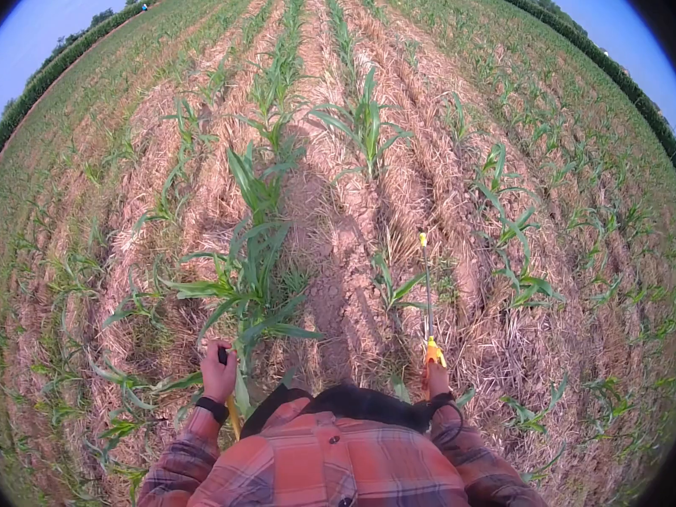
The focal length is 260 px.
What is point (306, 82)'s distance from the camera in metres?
2.145

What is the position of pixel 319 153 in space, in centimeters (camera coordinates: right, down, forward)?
(-11.5, -66.4, 162.8)

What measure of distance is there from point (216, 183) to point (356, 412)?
1.720 metres

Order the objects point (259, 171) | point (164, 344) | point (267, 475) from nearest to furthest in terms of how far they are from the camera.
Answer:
point (267, 475) < point (164, 344) < point (259, 171)

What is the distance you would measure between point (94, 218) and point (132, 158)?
70.7cm

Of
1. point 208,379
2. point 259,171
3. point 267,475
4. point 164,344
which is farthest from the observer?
point 259,171

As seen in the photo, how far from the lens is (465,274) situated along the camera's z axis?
133.4cm

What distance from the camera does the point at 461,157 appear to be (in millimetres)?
1755

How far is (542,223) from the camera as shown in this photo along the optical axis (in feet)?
4.913

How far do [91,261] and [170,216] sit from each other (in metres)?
0.719

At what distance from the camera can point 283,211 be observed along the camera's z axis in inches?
60.25

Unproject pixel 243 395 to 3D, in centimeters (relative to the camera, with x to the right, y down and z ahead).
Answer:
(-30.5, 46.5, 71.7)

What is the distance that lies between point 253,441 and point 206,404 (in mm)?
203

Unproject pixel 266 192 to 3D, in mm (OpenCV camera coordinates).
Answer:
(-373, -321, 1303)

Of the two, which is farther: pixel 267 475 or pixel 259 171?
pixel 259 171

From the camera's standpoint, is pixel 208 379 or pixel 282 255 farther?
pixel 282 255

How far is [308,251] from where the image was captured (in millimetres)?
1438

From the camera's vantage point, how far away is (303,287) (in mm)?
1339

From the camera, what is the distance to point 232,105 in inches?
69.37

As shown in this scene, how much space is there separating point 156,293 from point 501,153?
2.339m

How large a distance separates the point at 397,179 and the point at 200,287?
126.9 centimetres

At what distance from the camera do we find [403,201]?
5.069 ft
